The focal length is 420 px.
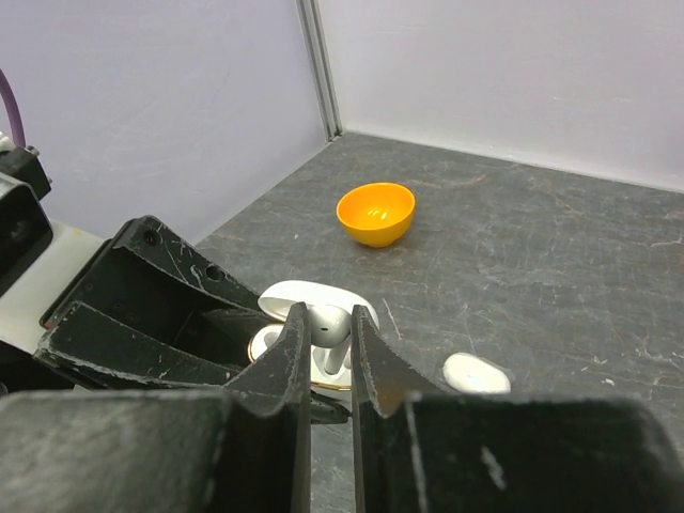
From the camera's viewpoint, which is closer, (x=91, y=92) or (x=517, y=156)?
(x=91, y=92)

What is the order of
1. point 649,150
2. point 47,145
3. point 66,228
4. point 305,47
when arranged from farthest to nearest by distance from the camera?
point 305,47
point 649,150
point 47,145
point 66,228

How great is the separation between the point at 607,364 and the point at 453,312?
0.534 feet

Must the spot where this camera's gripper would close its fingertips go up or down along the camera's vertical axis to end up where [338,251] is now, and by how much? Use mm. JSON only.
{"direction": "up", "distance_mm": 29}

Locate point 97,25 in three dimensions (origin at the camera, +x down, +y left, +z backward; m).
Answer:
(-0.316, 0.329, -0.562)

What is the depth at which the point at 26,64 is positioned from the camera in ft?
1.697

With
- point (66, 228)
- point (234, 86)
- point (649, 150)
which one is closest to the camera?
point (66, 228)

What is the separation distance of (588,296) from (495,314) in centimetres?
10.9

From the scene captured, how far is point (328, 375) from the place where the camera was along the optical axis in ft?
0.583

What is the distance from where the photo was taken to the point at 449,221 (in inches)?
24.61

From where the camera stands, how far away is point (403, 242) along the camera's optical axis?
611mm

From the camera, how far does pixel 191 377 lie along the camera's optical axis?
17.4 cm

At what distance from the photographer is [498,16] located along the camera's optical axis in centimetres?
62.0

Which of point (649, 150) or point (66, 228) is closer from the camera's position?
point (66, 228)

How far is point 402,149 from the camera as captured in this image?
0.817 meters

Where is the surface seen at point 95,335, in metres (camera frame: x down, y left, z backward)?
(0.031, 0.097, -0.164)

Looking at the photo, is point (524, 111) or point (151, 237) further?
point (524, 111)

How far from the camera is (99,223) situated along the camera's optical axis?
2.117 feet

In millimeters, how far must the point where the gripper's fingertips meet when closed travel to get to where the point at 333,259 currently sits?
462

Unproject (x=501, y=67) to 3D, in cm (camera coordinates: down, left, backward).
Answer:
(-30.3, -25.9, -66.3)

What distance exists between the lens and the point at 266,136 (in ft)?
2.773

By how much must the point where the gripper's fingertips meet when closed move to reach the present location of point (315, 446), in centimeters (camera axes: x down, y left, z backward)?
(1.0, 0.2, 8.2)

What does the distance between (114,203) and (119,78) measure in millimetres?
186

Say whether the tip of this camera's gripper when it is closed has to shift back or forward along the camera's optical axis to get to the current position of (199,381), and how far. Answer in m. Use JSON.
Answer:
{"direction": "forward", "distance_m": 0.025}

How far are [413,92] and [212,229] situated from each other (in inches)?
18.39

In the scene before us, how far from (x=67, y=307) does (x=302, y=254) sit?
46.8 centimetres

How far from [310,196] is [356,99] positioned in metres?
0.281
